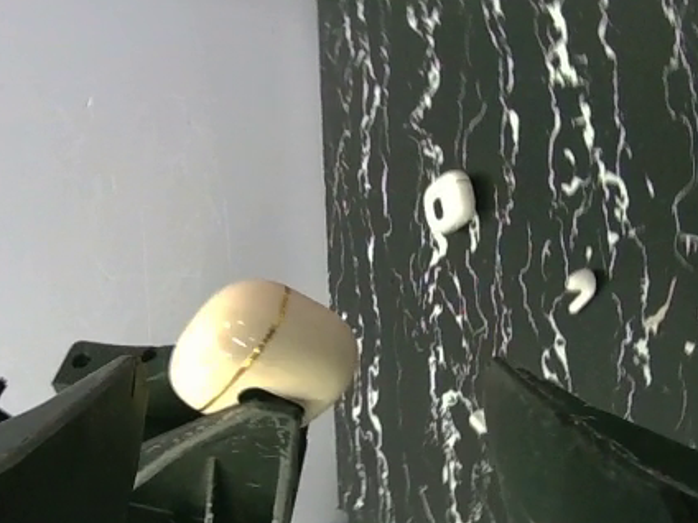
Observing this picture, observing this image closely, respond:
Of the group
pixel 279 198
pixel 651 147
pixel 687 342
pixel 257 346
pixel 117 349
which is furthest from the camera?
pixel 279 198

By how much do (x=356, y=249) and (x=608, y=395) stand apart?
36.4 centimetres

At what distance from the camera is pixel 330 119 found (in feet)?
2.603

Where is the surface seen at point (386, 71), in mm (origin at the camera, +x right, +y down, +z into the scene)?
(37, -195, 672)

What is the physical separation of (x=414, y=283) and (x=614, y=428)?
1.712 ft

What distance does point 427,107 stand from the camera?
60.4 centimetres

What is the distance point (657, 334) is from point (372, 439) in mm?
376

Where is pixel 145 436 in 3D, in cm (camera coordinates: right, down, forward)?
(-7.1, 6.1, 21.9)

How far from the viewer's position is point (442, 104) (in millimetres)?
582

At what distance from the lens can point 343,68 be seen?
76.1cm

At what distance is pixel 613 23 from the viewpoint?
41.5 centimetres

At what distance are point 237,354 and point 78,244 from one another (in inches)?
24.41

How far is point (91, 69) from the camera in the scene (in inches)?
29.11

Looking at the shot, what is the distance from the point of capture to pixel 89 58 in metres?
0.740

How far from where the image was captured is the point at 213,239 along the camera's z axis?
0.781 meters

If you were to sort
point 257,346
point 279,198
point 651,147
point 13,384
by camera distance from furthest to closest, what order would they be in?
point 279,198 → point 13,384 → point 651,147 → point 257,346

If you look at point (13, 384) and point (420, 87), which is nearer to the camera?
point (420, 87)

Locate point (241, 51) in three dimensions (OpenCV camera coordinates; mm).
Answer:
(-138, -266, 823)

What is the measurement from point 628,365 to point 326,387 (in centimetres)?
29.4

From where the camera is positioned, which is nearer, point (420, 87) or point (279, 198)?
point (420, 87)

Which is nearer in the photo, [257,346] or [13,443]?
[13,443]

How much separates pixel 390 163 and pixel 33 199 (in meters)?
0.394

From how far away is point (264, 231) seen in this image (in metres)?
0.810
